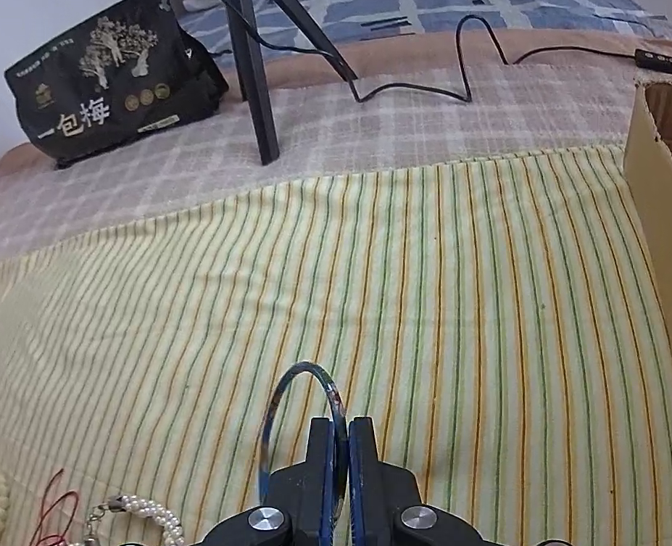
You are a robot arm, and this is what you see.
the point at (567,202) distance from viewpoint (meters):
0.23
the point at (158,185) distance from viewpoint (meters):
0.34
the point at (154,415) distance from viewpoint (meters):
0.20
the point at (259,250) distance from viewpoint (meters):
0.26
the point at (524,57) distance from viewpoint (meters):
0.36
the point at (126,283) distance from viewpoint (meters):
0.27
